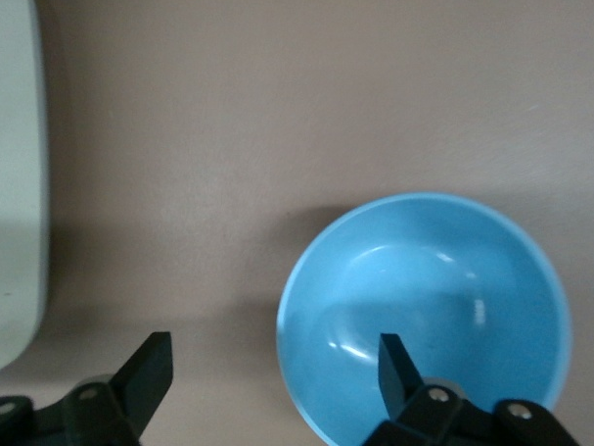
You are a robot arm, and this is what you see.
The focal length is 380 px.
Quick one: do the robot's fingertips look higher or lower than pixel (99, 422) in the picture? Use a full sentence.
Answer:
In the picture, the robot's fingertips appear higher than pixel (99, 422).
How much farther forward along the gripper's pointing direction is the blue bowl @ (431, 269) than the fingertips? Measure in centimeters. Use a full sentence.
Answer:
The approach depth from the fingertips to the blue bowl @ (431, 269) is about 5.7 cm.
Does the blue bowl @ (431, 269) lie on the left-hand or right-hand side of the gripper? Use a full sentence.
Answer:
To bring the tool in line with the blue bowl @ (431, 269), nudge it right.
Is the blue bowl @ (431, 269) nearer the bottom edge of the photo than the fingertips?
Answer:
No.
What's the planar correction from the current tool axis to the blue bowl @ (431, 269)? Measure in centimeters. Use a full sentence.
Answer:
To center the blue bowl @ (431, 269) on the tool axis, the gripper moves 8.7 cm to the right and 2.6 cm up.
